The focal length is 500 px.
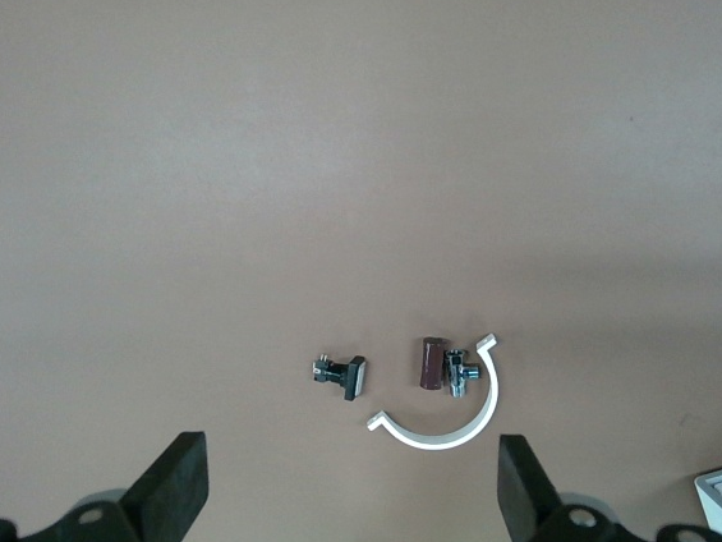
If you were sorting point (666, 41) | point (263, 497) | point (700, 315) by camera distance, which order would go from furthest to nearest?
point (263, 497), point (700, 315), point (666, 41)

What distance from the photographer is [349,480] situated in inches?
26.39

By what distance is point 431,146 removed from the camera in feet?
1.96

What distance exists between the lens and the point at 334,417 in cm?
65.9

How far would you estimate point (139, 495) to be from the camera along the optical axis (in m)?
0.12

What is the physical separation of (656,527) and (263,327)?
0.58m

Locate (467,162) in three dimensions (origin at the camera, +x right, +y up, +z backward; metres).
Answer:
(0.128, 0.130, -0.594)

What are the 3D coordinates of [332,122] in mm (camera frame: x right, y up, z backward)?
(-34, 181, -604)

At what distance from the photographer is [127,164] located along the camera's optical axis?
64.0 centimetres

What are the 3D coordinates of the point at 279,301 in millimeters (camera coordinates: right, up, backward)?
(-105, -39, -645)

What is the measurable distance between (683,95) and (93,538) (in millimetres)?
676

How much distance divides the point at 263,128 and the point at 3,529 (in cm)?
56.3

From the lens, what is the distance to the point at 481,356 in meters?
0.60

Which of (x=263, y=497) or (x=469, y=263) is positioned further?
(x=263, y=497)

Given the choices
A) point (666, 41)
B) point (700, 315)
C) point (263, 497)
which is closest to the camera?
point (666, 41)

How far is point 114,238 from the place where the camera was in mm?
657

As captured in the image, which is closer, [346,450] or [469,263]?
[469,263]

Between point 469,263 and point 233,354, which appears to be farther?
point 233,354

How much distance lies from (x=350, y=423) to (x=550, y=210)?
1.229 ft

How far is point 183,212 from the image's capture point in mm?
642

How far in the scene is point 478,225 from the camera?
1.979 feet

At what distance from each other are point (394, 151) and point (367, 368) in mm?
277

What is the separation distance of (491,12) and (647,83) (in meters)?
0.20
